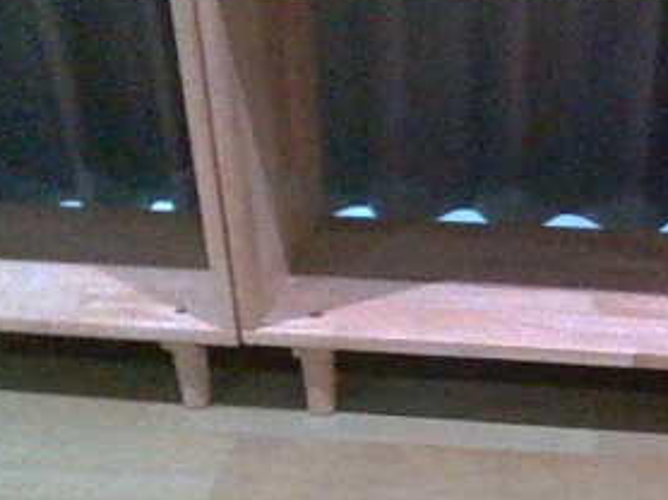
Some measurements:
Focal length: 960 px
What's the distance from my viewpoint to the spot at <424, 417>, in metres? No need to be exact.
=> Around 1.01 metres
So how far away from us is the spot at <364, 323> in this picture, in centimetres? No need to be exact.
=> Around 101 centimetres
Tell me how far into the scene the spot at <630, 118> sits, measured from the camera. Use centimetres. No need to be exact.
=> Around 108 centimetres
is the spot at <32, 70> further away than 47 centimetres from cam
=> Yes
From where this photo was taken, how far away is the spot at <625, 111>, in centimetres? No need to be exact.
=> Around 108 centimetres
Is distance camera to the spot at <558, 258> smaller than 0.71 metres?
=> No
